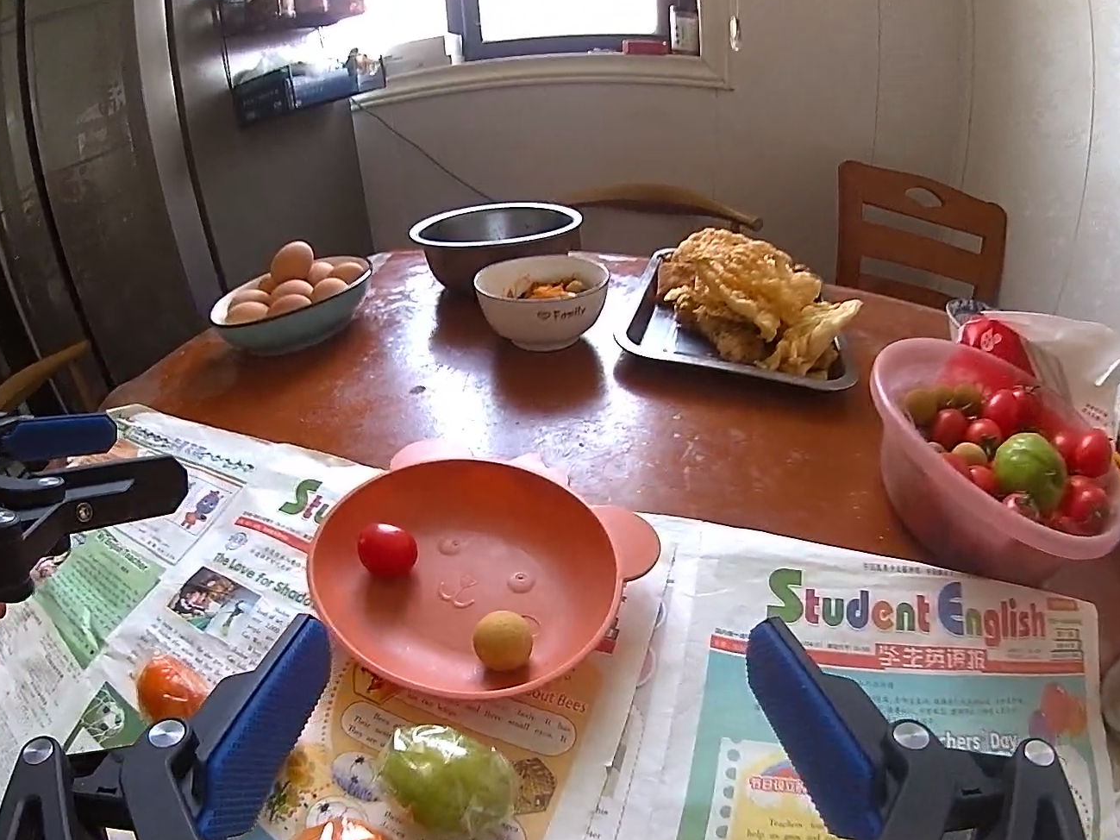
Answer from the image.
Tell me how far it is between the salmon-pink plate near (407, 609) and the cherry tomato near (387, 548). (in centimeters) 3.1 cm
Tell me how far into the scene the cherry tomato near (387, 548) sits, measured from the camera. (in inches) 9.9 in
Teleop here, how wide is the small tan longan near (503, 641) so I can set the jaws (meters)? 0.025 m
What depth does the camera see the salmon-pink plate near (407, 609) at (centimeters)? 25.0 cm
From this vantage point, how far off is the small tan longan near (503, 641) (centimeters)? 21.2 cm
